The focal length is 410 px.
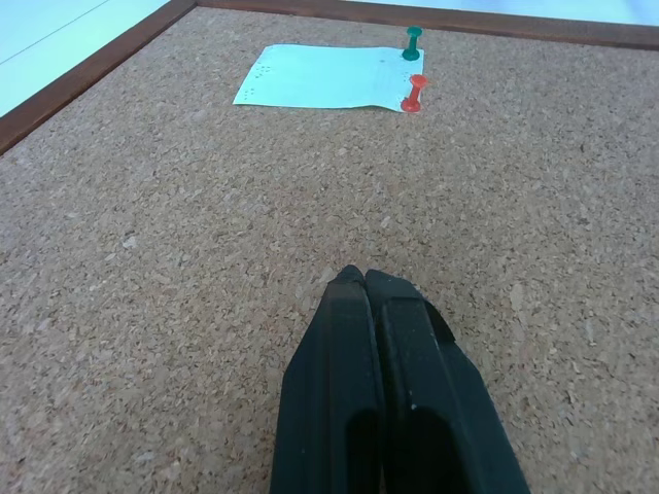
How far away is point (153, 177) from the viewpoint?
0.140 meters

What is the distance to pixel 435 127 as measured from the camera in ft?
0.483

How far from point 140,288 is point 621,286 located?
127mm

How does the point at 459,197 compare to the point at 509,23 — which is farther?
the point at 509,23

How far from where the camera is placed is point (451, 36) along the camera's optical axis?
0.621 ft

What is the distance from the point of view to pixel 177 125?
15.8 centimetres

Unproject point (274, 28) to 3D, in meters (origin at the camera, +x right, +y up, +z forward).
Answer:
(-0.029, 0.115, 0.207)

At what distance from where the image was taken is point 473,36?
188 mm

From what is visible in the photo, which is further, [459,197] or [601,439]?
[459,197]

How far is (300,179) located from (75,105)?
11.5cm

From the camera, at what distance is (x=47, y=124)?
165mm

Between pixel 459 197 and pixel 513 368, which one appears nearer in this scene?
pixel 513 368

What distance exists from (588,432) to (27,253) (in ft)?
0.508

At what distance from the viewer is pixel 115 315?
106 millimetres

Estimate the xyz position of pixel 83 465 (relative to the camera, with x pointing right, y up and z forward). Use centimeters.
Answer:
(-5.2, -4.5, 8.4)

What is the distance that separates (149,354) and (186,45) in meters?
0.166

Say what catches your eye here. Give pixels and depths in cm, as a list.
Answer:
- green pushpin (413, 42): 17.8 cm
- red pushpin (413, 93): 15.1 cm

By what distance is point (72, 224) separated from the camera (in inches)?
5.03
